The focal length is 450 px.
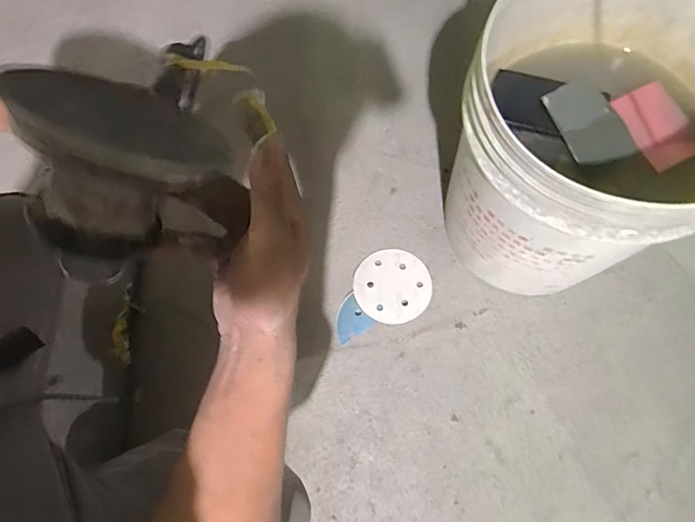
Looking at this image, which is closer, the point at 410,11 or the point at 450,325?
the point at 450,325

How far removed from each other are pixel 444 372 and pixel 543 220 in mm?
320

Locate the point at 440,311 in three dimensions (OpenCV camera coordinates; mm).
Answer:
(142, 78, 678)

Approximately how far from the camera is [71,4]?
3.099 ft

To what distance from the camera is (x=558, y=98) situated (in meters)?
0.514

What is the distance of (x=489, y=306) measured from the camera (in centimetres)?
67.6

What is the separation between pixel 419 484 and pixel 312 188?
0.480m

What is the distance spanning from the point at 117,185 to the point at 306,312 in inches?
18.95

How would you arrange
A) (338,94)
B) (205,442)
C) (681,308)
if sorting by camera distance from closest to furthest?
(205,442) < (681,308) < (338,94)

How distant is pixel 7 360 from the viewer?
0.428 metres

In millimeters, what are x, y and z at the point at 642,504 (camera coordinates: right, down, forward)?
(397, 328, 588)

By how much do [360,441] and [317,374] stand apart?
11.5cm

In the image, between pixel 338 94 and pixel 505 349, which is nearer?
pixel 505 349

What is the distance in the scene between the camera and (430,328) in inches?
26.50

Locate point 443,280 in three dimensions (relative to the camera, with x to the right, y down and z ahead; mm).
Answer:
(150, 30, 692)

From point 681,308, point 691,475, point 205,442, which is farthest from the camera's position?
point 681,308

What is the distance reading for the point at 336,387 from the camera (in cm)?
65.9

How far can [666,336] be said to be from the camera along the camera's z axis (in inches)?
25.49

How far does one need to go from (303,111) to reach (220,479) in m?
0.648

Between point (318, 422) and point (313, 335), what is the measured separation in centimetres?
12.7

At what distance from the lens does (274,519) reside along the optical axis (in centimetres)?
28.9

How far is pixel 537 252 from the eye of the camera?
49.9 centimetres

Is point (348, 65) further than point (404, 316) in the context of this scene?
Yes
